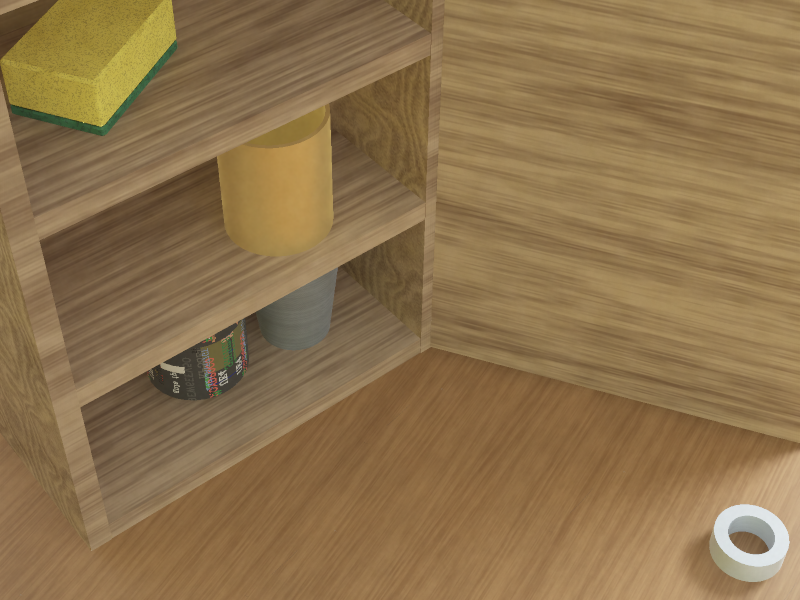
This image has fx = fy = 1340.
Camera distance of the mug at pixel (280, 187) (cm)? Number only.
Answer:
86.6
Is it the case that the sponge at pixel (88, 61) lies farther from the camera than the spot at pixel (583, 354)?
Answer:
no
Find the depth of the spot at pixel (680, 490). In cm, please. Number only.
Answer:
97.1
Can you tell if the spot at pixel (704, 583) is more than 170 cm away from the camera?
Answer:
no
I'd like the distance from the camera to the spot at pixel (679, 72). In cm, please. Number only.
Answer:
81.5
How much distance separates the camera from the spot at pixel (259, 61) (cm)? Number only.
Answer:
82.5
For the log: distance between the spot at pixel (583, 354) and the mug at pixel (280, 187) (cm)? Number only.
Answer:
28.3
How far away from the viewer does the spot at pixel (637, 263) sit (cm)? Number only.
Answer:
93.1
